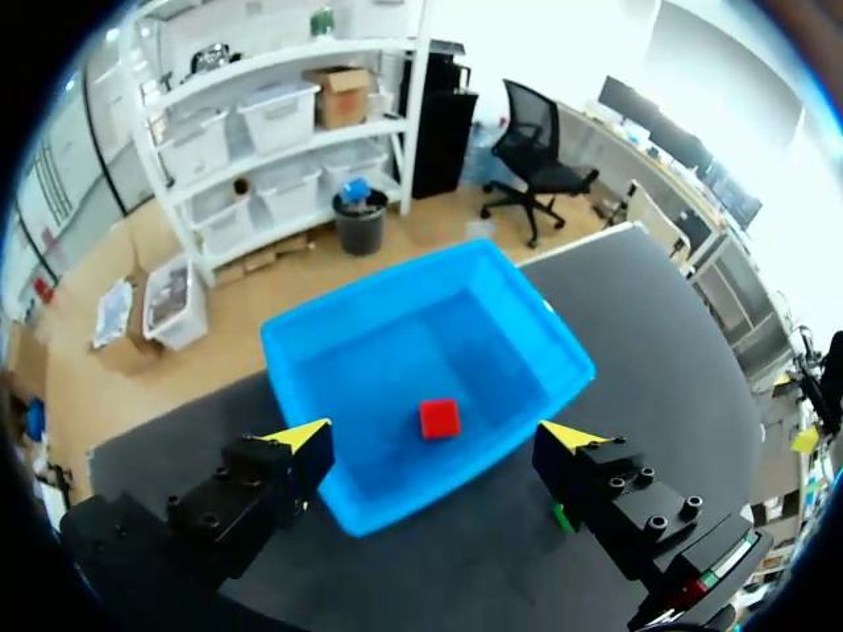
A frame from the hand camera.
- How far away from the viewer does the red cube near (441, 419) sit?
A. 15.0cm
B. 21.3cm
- B
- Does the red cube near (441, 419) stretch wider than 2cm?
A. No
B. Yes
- B
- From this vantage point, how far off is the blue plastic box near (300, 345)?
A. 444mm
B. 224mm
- B
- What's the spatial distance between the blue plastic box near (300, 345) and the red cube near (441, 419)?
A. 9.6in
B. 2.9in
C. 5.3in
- C
